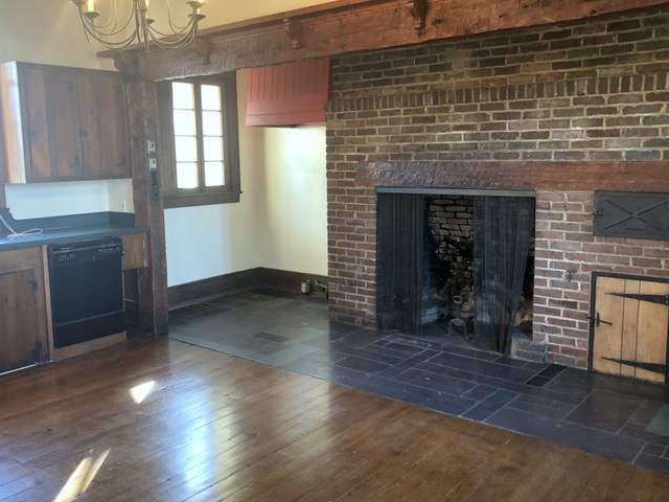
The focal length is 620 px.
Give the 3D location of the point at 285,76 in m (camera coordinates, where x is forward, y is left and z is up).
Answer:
(5.42, 0.43, 1.54)

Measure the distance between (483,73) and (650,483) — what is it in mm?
2850

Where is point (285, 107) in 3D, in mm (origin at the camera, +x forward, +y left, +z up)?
(5446, 432, 1275)

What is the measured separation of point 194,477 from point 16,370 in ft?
7.28

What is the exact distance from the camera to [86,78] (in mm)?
4892

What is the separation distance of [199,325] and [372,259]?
5.44 ft

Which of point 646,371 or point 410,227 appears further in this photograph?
point 410,227

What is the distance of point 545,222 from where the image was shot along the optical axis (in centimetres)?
424

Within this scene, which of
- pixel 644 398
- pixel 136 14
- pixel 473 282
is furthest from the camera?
pixel 473 282

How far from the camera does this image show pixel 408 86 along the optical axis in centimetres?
485

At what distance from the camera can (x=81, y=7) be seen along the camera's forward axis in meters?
2.65

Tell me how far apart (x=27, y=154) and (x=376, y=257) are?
2.86 m

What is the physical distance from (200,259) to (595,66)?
4094 mm

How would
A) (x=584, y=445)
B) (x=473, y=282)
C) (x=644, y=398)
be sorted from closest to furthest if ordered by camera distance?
(x=584, y=445)
(x=644, y=398)
(x=473, y=282)

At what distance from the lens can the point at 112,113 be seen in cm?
510

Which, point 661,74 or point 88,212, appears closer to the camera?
point 661,74

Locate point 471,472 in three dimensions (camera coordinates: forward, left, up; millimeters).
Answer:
(2919, -646, -1040)

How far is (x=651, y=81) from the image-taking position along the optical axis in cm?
374

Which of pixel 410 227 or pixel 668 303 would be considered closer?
pixel 668 303

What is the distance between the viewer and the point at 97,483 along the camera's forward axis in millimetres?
2859

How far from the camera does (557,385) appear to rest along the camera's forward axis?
3.97 m

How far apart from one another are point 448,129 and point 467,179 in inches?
16.6

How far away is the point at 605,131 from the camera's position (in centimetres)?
395
